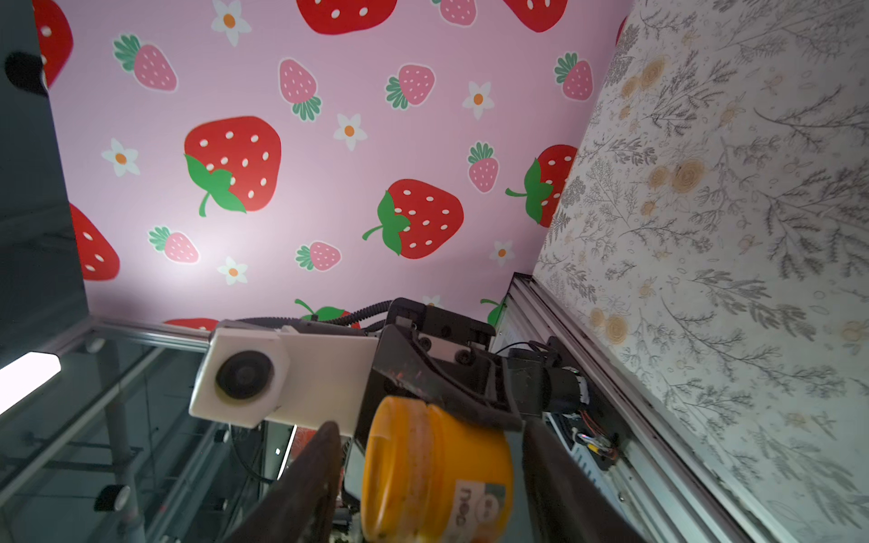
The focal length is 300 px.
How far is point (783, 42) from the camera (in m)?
0.298
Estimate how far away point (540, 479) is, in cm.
7.9
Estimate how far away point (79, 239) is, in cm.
61.3
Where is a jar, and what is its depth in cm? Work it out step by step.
Position in the image: (437, 470)
Edges: (364, 470), (513, 470)
Apparent size = 513 - 364 = 149 px
Actual size ≈ 4.0 cm
Distance from the camera = focal length * actual size / apparent size = 300 * 4.0 / 149 = 8.1 cm
